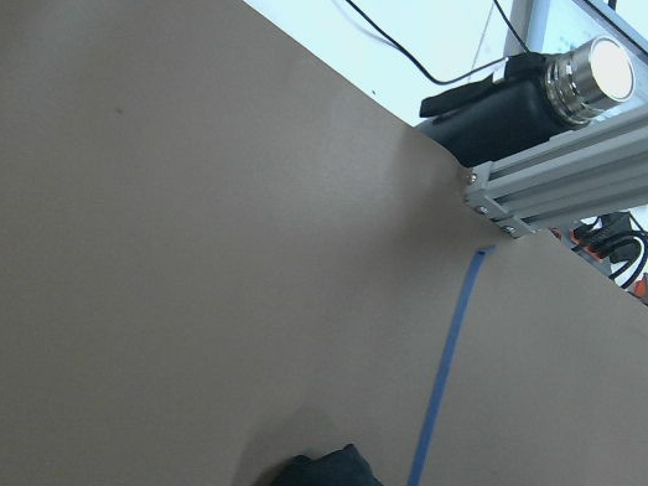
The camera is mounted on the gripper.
(1) Report the depth value at the surface at <405, 63>. (in cm) Just the number.
Solution: 60.7
(2) How far into the scene is the surface at <608, 150>, counting from the camera? (in cm) Just the number.
Solution: 35.2
(3) Give me the range from the camera to the surface at <259, 68>. (in cm) Just the number.
Solution: 39.3
(4) How far are the surface at <259, 68> and the surface at <330, 150> from each other? (in cm) Just the number.
Solution: 7.2
